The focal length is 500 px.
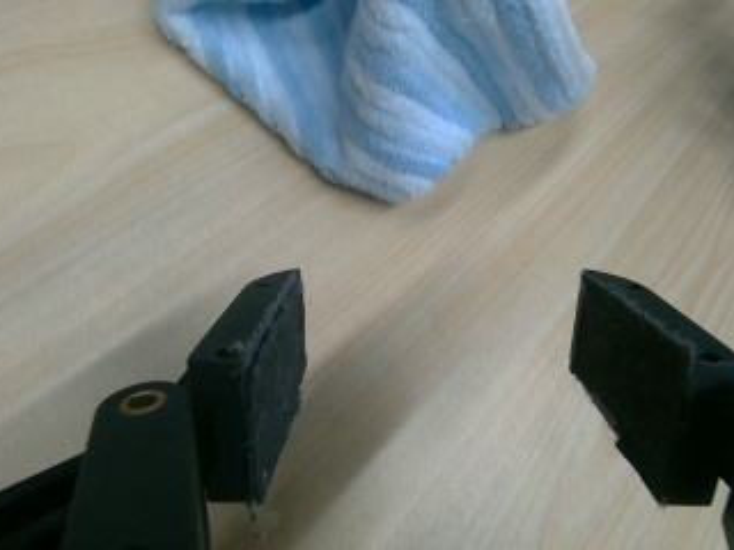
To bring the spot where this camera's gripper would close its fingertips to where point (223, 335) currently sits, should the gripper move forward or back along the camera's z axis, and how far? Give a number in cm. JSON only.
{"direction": "back", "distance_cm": 3.7}

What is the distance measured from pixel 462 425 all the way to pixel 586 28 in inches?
8.27

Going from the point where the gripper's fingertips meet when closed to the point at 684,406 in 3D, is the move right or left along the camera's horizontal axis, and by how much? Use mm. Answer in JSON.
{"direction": "right", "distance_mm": 28}

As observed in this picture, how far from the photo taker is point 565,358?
159 millimetres

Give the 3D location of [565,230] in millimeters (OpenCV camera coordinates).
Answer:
(74, -17, 181)

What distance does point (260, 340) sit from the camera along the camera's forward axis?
7.7cm

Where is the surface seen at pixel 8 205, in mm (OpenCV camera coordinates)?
(-88, -17, 127)

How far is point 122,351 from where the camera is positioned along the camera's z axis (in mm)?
122

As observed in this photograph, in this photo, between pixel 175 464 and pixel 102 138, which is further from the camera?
pixel 102 138

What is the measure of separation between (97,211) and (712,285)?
8.70 inches

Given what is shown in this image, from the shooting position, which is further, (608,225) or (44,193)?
(608,225)

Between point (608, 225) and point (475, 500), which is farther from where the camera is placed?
point (608, 225)

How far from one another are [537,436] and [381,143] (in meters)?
0.097

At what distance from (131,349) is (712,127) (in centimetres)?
27.6

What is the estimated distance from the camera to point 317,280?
14.4 centimetres

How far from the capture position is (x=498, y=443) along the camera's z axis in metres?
0.140

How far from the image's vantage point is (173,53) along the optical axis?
0.525 feet

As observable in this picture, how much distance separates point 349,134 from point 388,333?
0.058m

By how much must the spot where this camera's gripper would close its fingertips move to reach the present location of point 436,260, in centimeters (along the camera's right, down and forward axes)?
(0.6, -1.2, 4.6)

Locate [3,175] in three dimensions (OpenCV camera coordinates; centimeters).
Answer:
(-9.1, -2.5, 13.0)

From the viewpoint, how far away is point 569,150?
7.88 inches

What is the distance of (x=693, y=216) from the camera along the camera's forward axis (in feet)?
0.684

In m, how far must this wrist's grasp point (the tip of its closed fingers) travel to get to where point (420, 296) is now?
0.039

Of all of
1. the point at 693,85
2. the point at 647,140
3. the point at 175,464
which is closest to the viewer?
the point at 175,464

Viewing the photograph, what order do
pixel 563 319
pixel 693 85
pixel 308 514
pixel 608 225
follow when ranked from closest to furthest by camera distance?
1. pixel 308 514
2. pixel 563 319
3. pixel 608 225
4. pixel 693 85

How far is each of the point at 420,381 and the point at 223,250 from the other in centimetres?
6.6

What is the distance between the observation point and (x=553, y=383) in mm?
153
